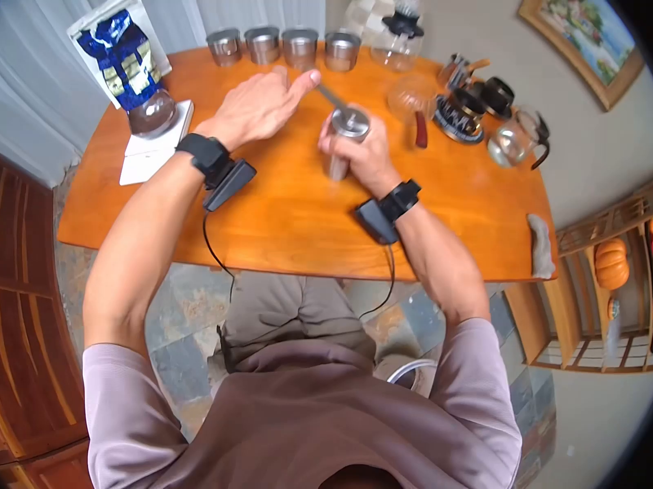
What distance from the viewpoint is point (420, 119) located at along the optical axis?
0.375m

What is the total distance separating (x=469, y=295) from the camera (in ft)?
0.980

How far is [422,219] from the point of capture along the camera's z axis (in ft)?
1.077

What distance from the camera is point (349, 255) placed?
1.225 feet

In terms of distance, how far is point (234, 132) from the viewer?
0.723 ft

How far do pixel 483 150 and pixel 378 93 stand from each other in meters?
0.265

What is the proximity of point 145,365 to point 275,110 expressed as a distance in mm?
289

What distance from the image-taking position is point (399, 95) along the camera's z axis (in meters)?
0.410

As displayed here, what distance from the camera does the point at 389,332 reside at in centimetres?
104.6

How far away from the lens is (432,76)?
19.98 inches

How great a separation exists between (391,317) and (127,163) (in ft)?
3.614

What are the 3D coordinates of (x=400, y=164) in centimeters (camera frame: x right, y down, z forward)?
(13.6, -14.3, 42.3)

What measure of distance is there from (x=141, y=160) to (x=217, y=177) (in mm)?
271

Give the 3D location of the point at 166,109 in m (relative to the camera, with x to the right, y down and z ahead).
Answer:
(-0.305, -0.264, 0.363)

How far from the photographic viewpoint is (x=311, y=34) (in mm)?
395

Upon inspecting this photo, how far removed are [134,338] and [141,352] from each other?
0.053 feet

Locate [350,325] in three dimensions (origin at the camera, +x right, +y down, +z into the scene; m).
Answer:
(0.055, 0.177, 0.532)
